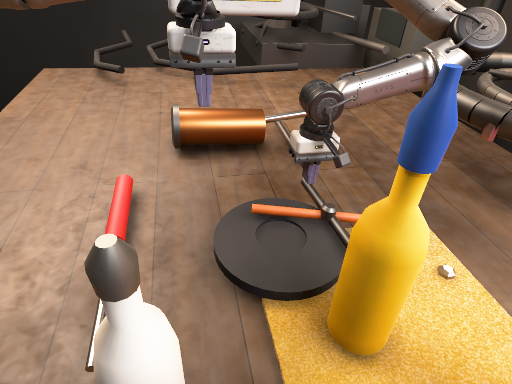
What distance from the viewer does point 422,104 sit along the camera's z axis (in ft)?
1.051

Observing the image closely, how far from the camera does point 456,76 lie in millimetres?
299

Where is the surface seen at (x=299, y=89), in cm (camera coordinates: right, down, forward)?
(18.8, -44.3, 148.3)

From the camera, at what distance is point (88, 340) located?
509 millimetres

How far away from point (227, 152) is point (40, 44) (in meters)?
2.351

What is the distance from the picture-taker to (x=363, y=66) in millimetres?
1826

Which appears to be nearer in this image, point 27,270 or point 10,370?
point 10,370

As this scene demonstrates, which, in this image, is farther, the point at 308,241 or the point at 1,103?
the point at 1,103

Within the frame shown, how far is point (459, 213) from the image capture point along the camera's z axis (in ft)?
2.655

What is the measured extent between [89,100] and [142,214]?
743 mm

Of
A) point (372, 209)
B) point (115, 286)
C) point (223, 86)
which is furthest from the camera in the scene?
point (223, 86)

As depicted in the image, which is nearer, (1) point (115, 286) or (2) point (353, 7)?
(1) point (115, 286)

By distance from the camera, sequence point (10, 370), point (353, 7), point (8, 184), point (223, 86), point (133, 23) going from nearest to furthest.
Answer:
point (10, 370) → point (8, 184) → point (223, 86) → point (353, 7) → point (133, 23)

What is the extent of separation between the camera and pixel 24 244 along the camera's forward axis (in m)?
0.661

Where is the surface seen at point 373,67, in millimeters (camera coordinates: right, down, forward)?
(231, -244, 674)

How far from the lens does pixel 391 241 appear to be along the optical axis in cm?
37.7

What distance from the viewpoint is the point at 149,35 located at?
263.6 centimetres

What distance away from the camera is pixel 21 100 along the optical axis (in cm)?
123.7

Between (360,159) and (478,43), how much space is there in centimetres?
41.6

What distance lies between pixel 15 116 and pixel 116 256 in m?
1.145

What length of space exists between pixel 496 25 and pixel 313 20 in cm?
152.2

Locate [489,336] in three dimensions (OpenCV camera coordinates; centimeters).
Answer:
(36.4, 22.5, 53.5)

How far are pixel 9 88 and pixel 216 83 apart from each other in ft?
6.905
